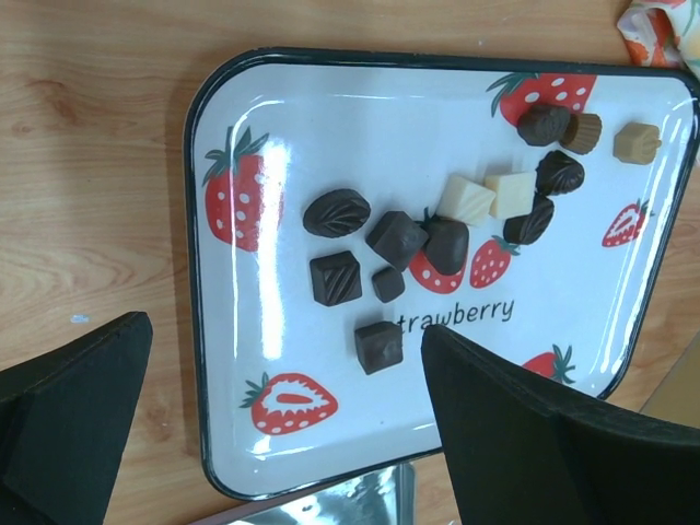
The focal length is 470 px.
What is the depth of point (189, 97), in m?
0.22
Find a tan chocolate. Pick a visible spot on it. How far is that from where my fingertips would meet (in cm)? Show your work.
Where the fingertips would meet: at (283, 326), depth ≈ 14.9 cm
Tan chocolate: at (637, 144), depth ≈ 30.6 cm
Ahead = object depth - fingertip depth = 30.6 - 14.9 = 15.7 cm
Right of the fingertips ≈ 23.1 cm
Down from the fingertips ≈ -9.9 cm
Total distance = √(ahead² + right² + down²) = √(15.7² + 23.1² + (-9.9)²) = 29.6 cm
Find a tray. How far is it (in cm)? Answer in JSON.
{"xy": [375, 123], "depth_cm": 25.3}
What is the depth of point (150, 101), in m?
0.22
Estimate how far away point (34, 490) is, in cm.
8.2
